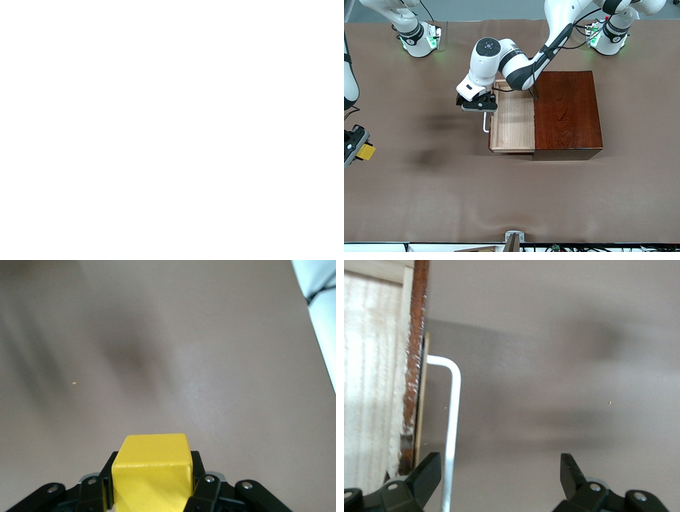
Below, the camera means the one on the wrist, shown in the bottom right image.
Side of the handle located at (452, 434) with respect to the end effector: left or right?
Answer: Left
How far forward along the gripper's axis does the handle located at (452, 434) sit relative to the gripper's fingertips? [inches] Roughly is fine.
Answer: 6 in
